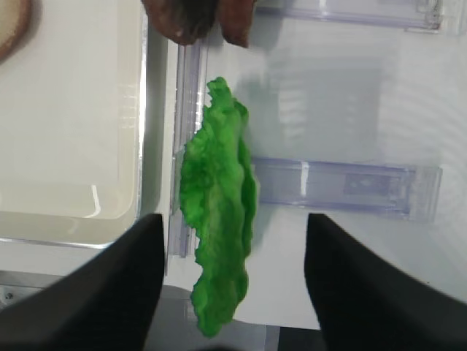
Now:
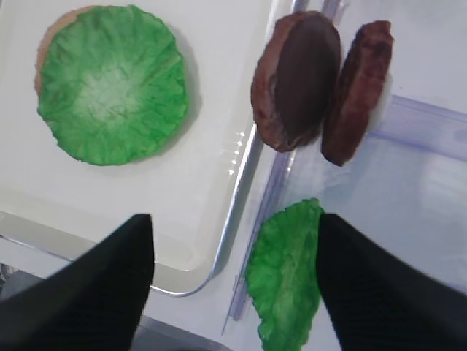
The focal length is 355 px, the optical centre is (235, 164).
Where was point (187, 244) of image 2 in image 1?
[110, 188]
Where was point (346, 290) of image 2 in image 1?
on the gripper
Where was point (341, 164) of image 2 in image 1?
[245, 44]
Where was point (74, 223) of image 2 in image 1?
out of view
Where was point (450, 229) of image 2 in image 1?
[390, 106]
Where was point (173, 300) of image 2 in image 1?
hidden
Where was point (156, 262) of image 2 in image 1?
[79, 216]
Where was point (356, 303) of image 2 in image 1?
on the gripper
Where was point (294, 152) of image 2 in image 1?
[205, 55]
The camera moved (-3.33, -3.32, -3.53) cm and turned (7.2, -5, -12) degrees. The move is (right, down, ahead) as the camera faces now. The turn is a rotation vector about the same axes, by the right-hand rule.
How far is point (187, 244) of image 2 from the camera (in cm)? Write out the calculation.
In image 1: (110, 188)
Lens distortion: small
Without the rotation = (110, 188) rotated by (-7.2, 5, 12) degrees = (136, 209)
Disparity in x = 136 - 187 = -51 px
Pixels from centre = 136 - 235 = -99 px
Depth = (focal length * move right - pixels from centre * move ahead) / disparity = (355 * (-3.33) - (-99) * (-3.53)) / (-51) = (-1182.15 - 349.47) / (-51) = -1531.62 / (-51) = 30.0 cm
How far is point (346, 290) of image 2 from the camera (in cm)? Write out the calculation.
In image 1: it moves with the camera, so can't triangulate
Depth ~ 9.6 cm
